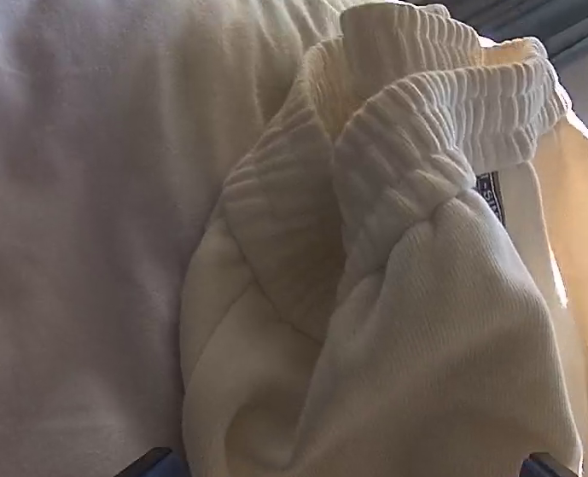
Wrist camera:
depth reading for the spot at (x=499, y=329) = 6.9 inches
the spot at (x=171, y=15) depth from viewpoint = 8.6 inches
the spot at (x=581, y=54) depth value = 64.8 inches
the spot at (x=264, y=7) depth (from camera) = 10.5 inches
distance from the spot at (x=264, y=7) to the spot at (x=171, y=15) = 2.4 inches
